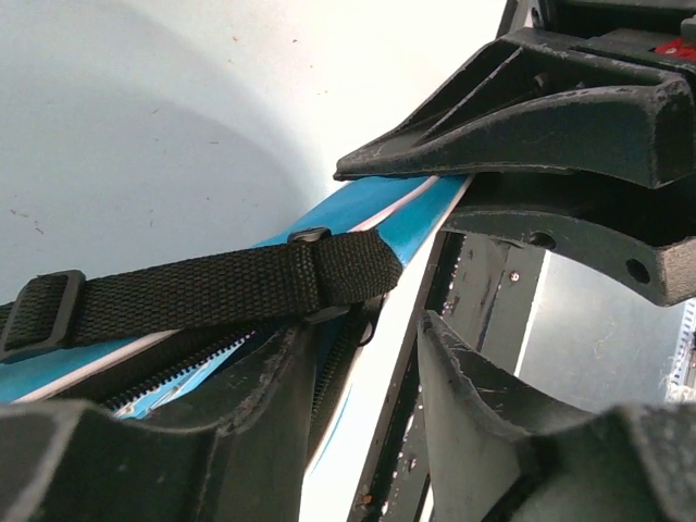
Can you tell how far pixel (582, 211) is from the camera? 131 millimetres.
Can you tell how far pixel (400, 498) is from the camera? 427 millimetres.
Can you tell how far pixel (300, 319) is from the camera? 127 millimetres.
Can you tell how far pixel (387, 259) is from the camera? 135 millimetres.
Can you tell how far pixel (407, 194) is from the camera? 153 millimetres.
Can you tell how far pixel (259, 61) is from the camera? 343 millimetres.
